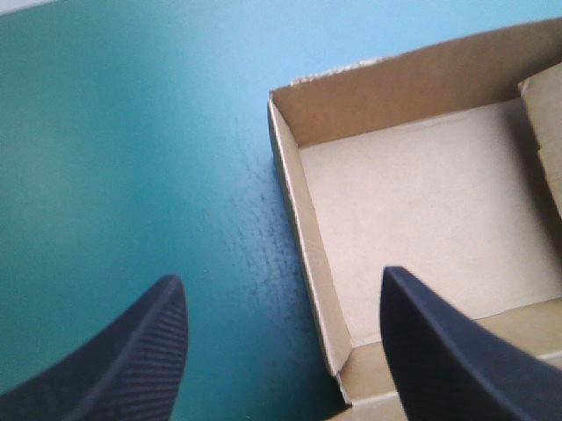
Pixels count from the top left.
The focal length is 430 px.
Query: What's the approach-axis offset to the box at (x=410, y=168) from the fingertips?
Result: About 27.8 cm
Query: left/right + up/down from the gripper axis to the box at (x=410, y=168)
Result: Right by 12.3 cm, then down by 5.2 cm
